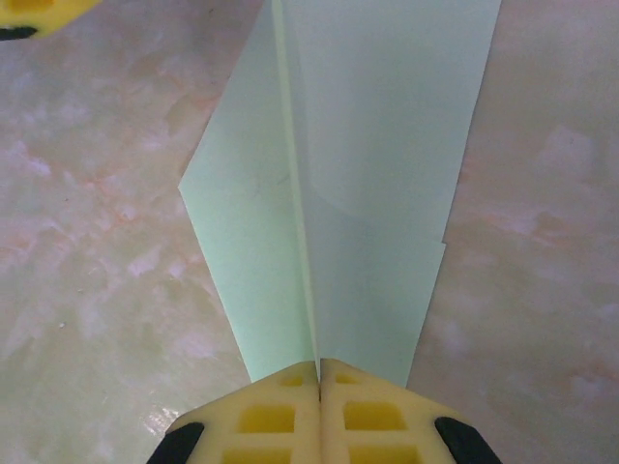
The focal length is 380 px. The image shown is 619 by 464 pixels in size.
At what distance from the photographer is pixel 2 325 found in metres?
0.149

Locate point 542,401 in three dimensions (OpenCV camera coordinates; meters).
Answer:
(0.058, 0.042, 0.093)

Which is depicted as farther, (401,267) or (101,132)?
(101,132)

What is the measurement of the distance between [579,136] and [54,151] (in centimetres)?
21.1

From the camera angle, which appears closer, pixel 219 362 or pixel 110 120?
pixel 219 362

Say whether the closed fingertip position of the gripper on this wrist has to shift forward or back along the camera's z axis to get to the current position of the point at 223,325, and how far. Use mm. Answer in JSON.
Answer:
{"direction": "forward", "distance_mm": 30}

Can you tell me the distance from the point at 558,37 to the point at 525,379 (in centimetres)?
11.0

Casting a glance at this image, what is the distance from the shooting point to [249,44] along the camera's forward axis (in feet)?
0.532

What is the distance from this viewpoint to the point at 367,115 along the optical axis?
13.2 centimetres

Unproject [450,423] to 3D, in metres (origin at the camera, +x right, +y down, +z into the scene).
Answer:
(0.023, 0.032, 0.062)

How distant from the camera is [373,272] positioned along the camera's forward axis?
0.114 meters

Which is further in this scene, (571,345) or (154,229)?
(154,229)

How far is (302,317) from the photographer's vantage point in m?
0.116

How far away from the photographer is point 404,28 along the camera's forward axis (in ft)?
0.455

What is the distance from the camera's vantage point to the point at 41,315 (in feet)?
0.477

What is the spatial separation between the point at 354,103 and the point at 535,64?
61 millimetres

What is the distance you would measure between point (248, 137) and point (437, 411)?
115 millimetres

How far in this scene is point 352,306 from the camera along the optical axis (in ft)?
0.369

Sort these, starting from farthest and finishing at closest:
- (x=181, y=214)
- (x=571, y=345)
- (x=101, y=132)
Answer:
(x=101, y=132) > (x=181, y=214) > (x=571, y=345)

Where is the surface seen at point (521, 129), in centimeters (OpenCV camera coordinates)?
(6.6, -3.3, 11.7)

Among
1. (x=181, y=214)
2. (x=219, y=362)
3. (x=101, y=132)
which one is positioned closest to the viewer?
(x=219, y=362)

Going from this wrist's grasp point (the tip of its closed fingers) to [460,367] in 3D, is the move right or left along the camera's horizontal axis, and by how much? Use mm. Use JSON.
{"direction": "right", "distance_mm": 38}

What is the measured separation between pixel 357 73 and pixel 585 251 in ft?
0.307

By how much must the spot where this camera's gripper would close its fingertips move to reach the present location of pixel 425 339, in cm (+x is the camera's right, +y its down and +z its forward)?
(3.0, -0.6, 1.2)

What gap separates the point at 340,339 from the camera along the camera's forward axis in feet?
0.362

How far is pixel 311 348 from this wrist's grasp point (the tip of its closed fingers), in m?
0.020
